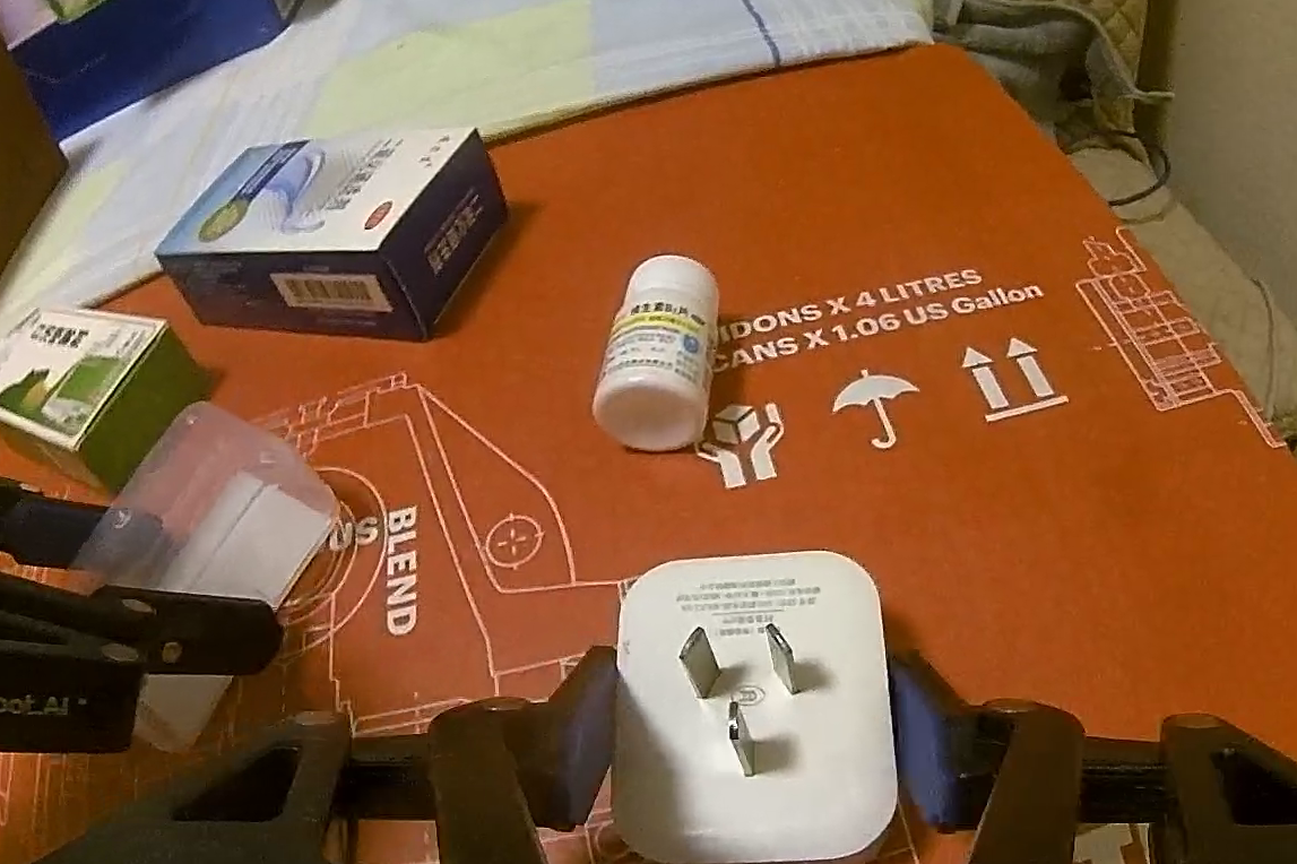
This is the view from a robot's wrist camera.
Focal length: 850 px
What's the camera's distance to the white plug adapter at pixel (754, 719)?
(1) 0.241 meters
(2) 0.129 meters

(2) 0.129 meters

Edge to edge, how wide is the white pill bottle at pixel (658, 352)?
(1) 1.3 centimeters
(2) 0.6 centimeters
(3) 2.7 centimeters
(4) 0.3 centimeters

(3) 2.7 centimeters

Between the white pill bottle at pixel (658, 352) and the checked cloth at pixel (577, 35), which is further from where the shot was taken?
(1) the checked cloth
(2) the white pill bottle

(1) the checked cloth

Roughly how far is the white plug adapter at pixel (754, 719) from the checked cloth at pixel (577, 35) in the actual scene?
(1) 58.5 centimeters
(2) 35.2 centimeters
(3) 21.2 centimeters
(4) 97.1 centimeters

(2) 35.2 centimeters

